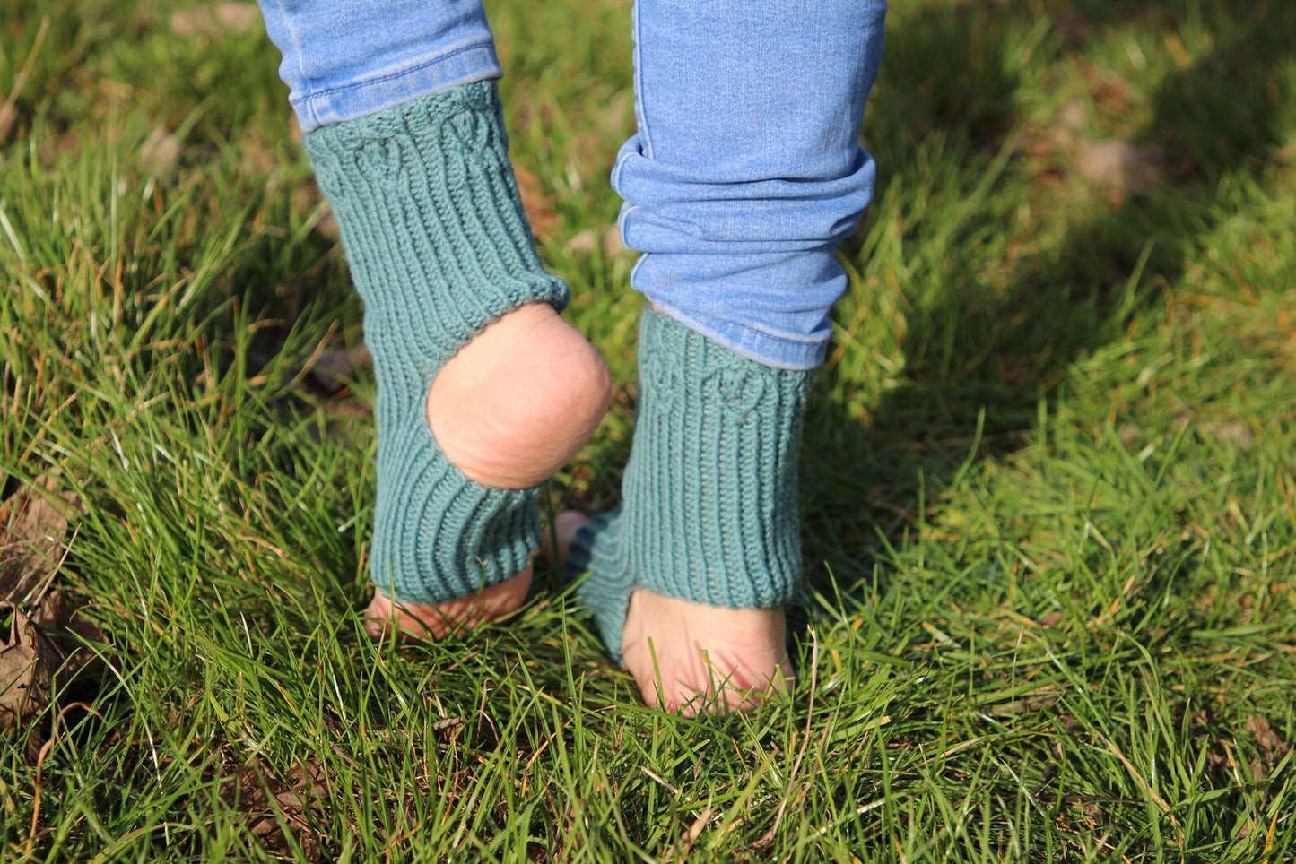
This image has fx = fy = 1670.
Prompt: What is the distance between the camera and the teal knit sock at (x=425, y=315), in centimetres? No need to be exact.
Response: 73 cm.

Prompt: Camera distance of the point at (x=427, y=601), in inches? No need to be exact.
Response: 30 in.

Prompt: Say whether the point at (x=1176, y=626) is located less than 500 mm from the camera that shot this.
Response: No.

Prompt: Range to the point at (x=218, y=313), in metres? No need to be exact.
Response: 0.93 m.

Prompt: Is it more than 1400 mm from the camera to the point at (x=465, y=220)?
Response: No.

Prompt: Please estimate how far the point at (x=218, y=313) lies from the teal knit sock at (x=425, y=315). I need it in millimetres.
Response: 245 mm.

